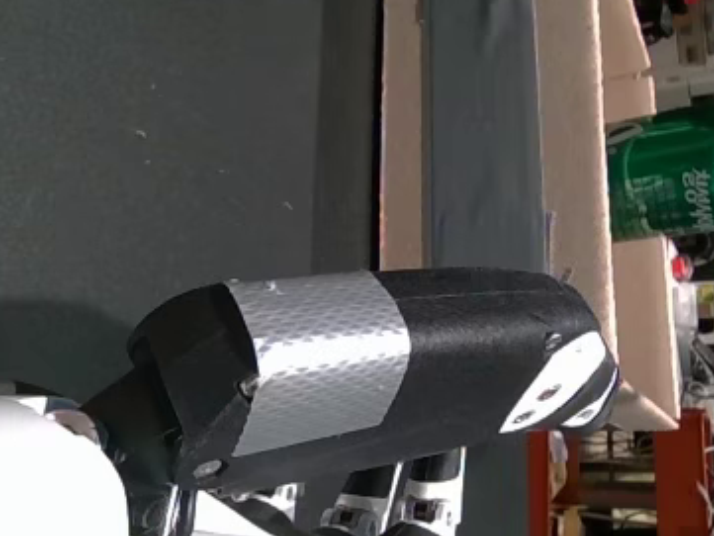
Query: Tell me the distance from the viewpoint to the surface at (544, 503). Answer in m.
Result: 1.491 m.
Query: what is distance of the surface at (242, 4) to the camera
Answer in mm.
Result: 246 mm.
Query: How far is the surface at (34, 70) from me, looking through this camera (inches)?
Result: 6.5 in.
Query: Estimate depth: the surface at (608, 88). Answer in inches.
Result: 19.1 in.
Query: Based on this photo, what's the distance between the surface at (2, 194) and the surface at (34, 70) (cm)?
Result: 3.0 cm.
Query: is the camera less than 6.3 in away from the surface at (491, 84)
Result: No.
